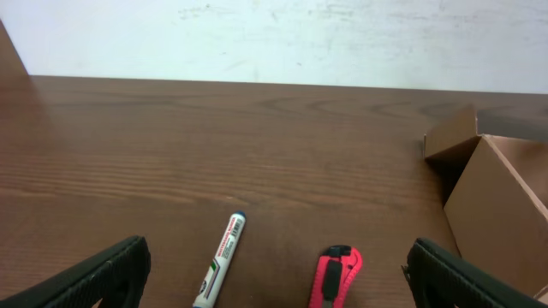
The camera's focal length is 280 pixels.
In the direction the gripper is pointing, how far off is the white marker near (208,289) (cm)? 7.9 cm
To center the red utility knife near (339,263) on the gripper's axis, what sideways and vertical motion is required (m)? Right by 0.056 m; down by 0.122 m
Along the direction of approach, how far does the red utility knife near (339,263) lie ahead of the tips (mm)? 106 mm
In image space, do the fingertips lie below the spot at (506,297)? No
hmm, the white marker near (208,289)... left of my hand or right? Left
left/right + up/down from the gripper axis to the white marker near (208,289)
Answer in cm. Left by 5.3 cm; down by 12.1 cm
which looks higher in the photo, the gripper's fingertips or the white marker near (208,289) The gripper's fingertips
